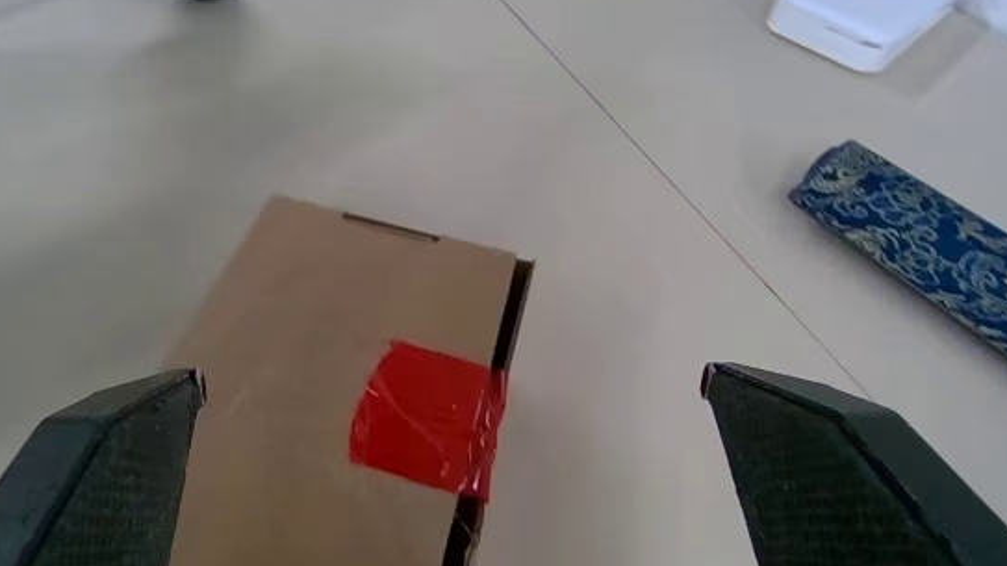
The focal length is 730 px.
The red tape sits 0.197 m from the camera.
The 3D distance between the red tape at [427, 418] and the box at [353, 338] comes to 0.035 m.
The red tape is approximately 0.038 m in width.
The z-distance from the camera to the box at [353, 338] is 0.215 m.
